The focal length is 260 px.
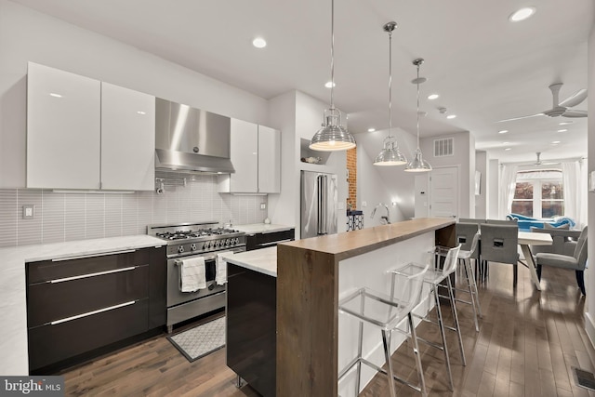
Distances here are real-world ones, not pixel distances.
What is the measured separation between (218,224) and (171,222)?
1.96ft

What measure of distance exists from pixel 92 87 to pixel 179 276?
1.88 m

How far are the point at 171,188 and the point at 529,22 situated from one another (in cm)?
390

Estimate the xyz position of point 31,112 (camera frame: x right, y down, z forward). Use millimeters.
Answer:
(-2061, -669, 2041)

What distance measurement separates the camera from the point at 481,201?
8055 mm

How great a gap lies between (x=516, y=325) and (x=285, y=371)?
2.75m

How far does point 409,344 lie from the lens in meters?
2.41

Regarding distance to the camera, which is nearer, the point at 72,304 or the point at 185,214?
the point at 72,304

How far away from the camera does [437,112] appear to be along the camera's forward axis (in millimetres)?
4762

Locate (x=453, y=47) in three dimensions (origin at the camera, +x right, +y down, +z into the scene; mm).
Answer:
(1602, -1549, 2713)

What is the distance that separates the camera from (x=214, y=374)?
2.00 meters

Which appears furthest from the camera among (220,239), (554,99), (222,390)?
(554,99)

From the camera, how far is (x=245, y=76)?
3426mm

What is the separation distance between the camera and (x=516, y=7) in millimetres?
2139

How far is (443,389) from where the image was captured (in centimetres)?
184

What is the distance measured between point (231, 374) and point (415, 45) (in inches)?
134

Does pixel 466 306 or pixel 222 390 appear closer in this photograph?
pixel 222 390

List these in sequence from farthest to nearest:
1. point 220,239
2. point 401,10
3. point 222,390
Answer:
point 220,239 > point 401,10 > point 222,390

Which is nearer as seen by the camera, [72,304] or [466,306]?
[72,304]

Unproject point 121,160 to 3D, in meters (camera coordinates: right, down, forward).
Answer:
(-1.66, -0.36, 2.48)

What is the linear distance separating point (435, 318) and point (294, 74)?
3.33 metres

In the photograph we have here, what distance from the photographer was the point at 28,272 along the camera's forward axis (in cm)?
183

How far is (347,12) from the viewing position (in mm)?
2205
